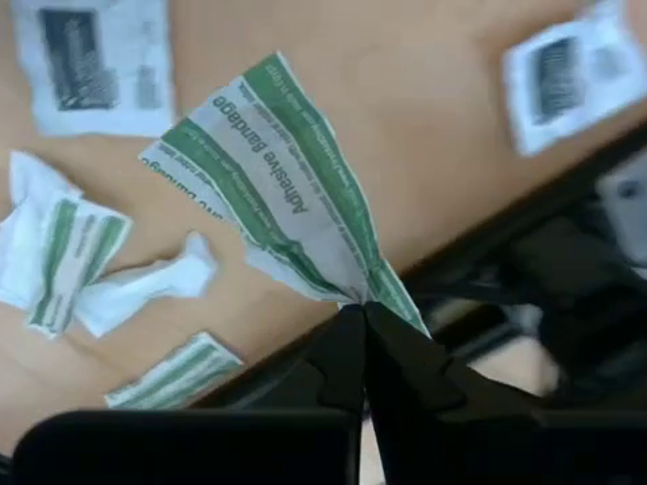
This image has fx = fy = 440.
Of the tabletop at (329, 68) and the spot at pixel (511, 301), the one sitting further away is the spot at pixel (511, 301).
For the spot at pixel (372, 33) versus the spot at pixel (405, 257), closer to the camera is the spot at pixel (372, 33).
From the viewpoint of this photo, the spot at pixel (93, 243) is 0.204 m away.
